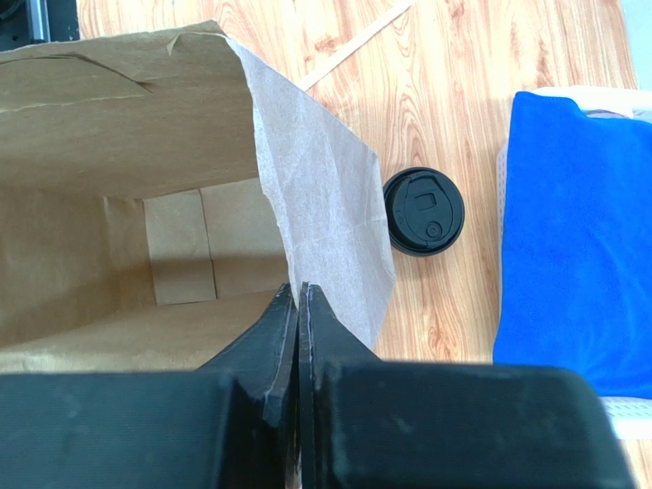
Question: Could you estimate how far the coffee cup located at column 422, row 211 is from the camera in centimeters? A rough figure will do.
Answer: 43 cm

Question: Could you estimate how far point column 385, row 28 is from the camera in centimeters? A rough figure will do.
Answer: 55 cm

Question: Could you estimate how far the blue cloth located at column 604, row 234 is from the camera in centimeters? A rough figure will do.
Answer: 42 cm

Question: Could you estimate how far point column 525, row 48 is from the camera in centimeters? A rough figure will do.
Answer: 59 cm

